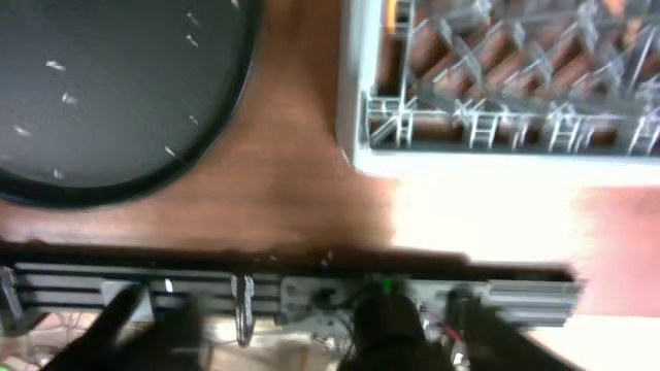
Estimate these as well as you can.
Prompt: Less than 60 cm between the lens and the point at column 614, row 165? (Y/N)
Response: Y.

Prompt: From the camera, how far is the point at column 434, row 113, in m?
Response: 0.265 m.

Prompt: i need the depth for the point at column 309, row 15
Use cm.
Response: 25.0 cm.

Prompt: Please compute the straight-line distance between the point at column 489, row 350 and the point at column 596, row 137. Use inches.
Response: 11.6 in.

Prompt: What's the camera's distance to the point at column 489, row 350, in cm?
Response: 6.9 cm.

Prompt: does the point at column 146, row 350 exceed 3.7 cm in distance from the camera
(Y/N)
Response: Y.

